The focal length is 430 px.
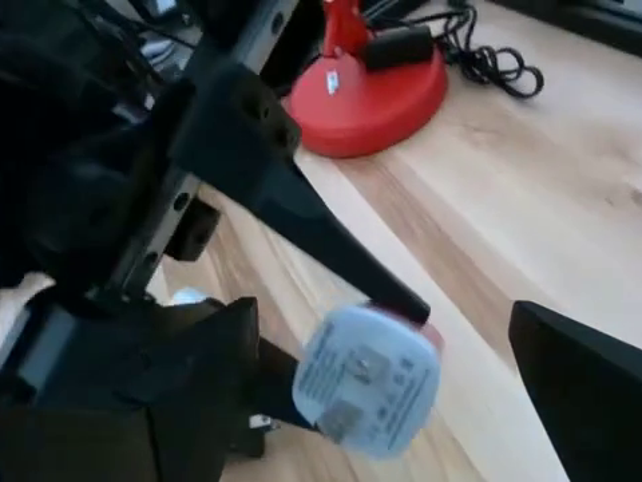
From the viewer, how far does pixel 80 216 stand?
0.113m

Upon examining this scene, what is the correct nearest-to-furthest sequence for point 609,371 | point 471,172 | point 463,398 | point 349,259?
point 609,371, point 349,259, point 463,398, point 471,172

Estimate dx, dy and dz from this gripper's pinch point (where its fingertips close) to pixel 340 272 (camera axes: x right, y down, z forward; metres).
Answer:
(-0.012, -0.011, 0.003)

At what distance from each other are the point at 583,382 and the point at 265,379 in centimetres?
7.5

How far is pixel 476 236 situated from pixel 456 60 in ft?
0.603

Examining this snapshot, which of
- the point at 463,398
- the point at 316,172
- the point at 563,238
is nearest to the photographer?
the point at 463,398

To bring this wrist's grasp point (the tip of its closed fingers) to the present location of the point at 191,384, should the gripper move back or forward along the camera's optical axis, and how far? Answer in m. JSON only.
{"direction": "back", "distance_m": 0.036}

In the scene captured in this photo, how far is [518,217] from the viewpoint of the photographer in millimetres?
275

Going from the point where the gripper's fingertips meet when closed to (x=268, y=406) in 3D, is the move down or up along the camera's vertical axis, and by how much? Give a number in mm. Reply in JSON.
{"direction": "down", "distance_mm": 24}

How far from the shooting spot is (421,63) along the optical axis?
14.49 inches

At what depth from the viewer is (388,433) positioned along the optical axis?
9.1 centimetres

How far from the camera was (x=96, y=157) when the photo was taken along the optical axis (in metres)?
0.115

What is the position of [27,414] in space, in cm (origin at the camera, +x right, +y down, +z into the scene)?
(-2.7, 1.6, 4.1)

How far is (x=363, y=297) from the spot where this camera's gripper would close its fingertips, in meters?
0.181

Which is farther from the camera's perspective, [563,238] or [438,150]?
[438,150]

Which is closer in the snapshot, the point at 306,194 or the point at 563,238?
the point at 306,194

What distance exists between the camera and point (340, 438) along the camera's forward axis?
0.311ft

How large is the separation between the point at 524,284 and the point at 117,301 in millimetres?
215

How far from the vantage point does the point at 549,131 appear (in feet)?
0.998

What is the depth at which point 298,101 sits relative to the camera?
0.411 m

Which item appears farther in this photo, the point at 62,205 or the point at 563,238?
the point at 563,238

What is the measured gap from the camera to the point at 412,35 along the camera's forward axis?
0.355 meters

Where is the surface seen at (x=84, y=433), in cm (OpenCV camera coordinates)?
(-2.6, 2.1, 4.9)

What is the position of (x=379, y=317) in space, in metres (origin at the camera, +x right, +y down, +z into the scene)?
(0.013, 0.017, 0.094)

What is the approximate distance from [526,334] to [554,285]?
6.64 inches

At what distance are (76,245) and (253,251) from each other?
241 millimetres
